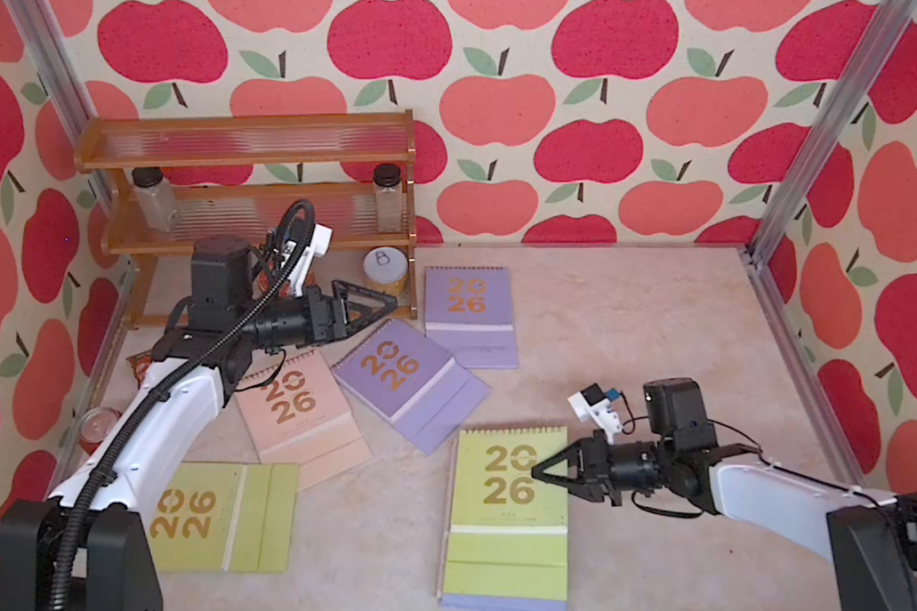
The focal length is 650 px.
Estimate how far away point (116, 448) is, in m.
0.499
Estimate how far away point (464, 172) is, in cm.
115.5
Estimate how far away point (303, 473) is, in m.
0.943
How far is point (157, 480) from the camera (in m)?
0.510
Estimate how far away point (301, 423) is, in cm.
98.5
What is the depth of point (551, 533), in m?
0.785
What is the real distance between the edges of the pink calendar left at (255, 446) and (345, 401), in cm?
15.0
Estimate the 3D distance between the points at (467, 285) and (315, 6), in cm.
51.2
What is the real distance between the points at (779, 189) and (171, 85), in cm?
105.4
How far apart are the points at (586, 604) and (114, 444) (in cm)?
62.5
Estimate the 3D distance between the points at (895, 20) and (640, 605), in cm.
87.4
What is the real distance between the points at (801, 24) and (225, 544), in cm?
109.5
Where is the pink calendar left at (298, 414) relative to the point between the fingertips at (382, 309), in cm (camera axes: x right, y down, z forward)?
-13.9, 16.2, 21.2
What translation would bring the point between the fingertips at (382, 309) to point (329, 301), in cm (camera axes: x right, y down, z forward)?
-5.3, -0.8, -8.1
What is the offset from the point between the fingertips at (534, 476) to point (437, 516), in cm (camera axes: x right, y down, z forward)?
-12.5, 7.1, 6.0
